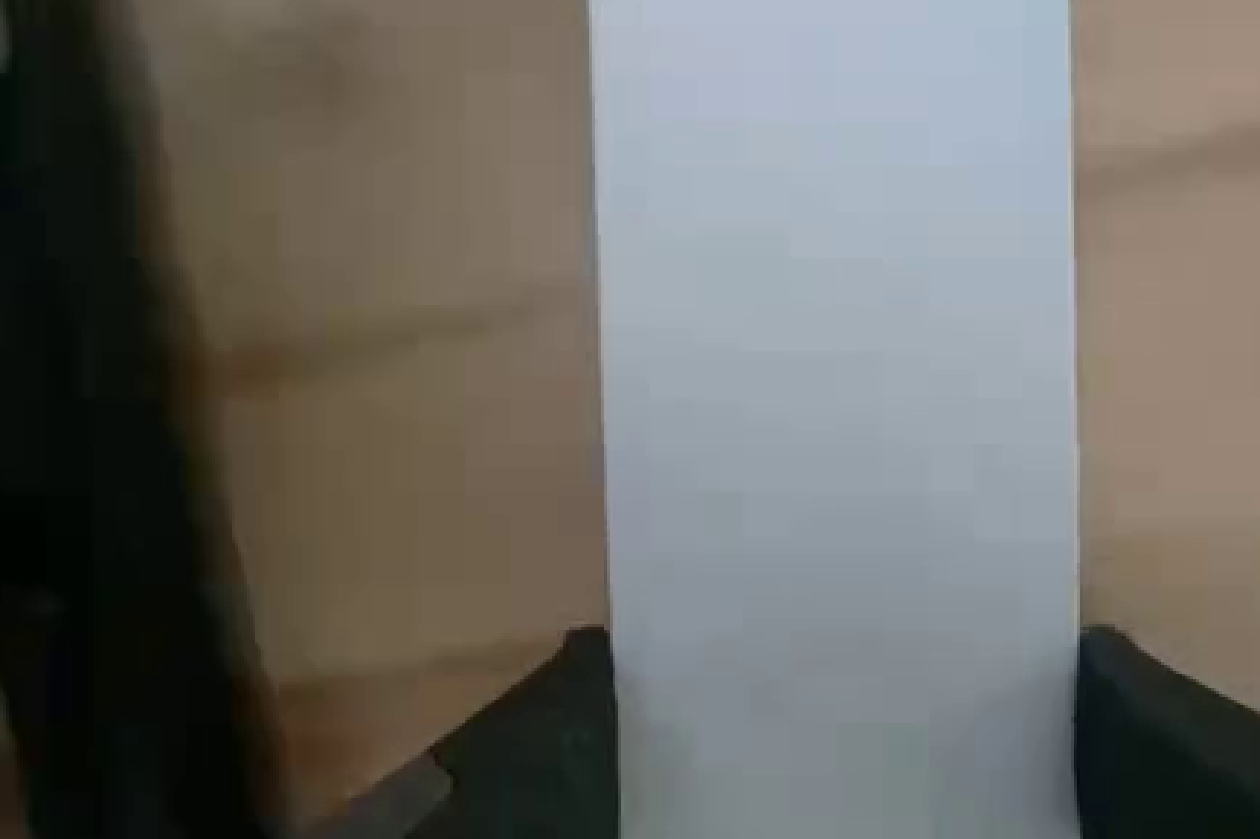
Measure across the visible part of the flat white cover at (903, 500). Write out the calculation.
Real size ≈ 5.3 cm
Endpoints: (604, 506), (1077, 497)
Size in pixels = √((1077 - 604)² + (506 - 497)²) = 473 px
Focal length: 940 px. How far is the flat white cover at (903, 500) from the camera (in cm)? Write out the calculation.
Depth = focal length · real size / size in pixels = 940 · 5.3 / 473 = 10.5 cm
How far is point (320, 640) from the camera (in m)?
0.130
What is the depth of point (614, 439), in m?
0.109
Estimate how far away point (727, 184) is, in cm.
10.8
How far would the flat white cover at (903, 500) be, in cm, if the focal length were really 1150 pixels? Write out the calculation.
Depth = focal length · real size / size in pixels = 1150 · 5.3 / 473 = 12.9 cm
